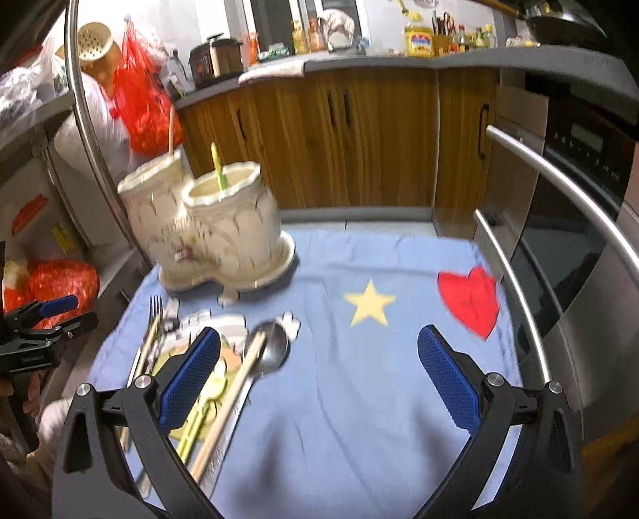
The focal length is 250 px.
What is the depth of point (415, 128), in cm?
83.8
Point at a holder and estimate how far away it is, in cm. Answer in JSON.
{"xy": [216, 228], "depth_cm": 20.1}
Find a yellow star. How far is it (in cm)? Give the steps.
Pixel: (370, 304)
Opposite edges: (348, 302), (392, 302)
Size in the image = 392 - 348 = 44 px
True size ≈ 4.2 cm
Depth = focal length · true size / size in the image = 250 · 4.2 / 44 = 23.9 cm
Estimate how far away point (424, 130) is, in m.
0.834
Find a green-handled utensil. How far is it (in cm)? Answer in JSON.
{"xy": [218, 168], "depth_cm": 23.7}
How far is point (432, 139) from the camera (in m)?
0.852
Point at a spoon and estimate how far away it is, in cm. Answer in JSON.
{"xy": [272, 347], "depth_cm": 20.2}
